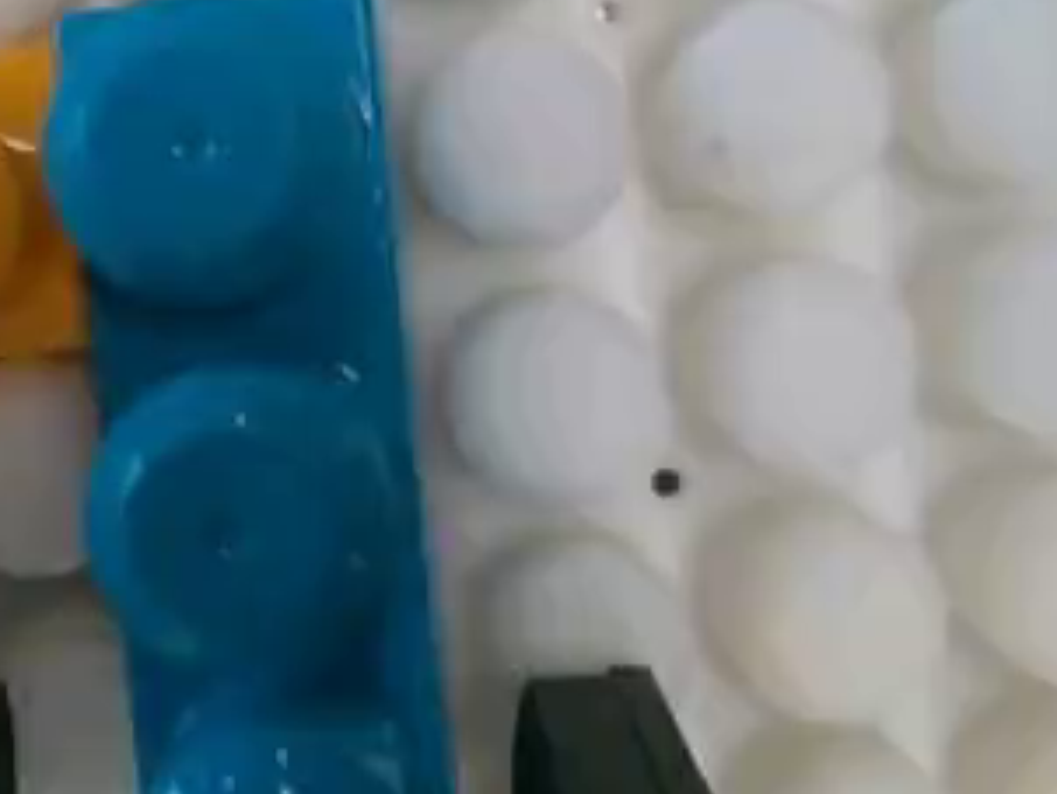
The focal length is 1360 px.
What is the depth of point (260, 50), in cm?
11.5
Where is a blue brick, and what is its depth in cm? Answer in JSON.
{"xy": [215, 124], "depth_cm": 11.3}
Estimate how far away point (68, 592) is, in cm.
16.7
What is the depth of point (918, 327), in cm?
17.1
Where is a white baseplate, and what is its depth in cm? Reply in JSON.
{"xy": [908, 309], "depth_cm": 17.2}
